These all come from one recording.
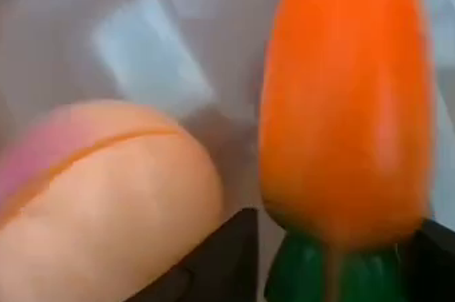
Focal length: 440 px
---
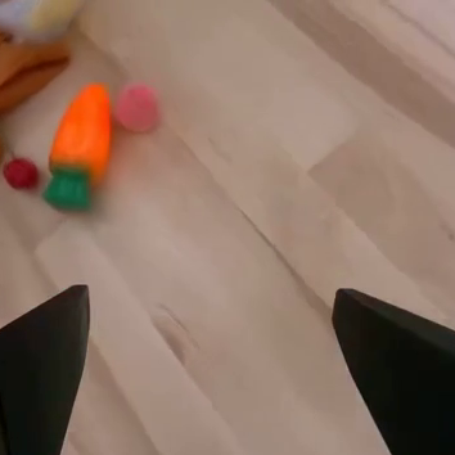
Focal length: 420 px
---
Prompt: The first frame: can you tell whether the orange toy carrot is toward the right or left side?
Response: right

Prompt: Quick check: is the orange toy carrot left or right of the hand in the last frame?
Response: left

